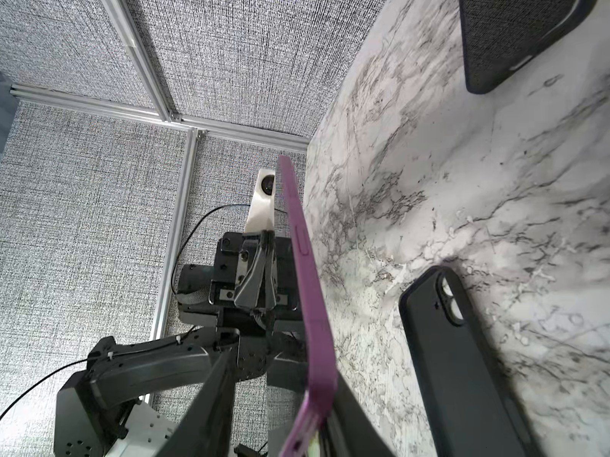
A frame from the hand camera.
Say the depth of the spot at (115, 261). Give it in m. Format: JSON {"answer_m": 0.706}
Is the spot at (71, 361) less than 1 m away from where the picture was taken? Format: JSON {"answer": true}
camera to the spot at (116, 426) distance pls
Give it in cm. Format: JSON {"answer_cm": 32.9}
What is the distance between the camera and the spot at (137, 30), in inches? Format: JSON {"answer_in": 19.7}
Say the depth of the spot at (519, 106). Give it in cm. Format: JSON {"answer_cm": 18.6}
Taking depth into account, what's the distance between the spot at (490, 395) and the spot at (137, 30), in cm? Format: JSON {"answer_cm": 76.3}
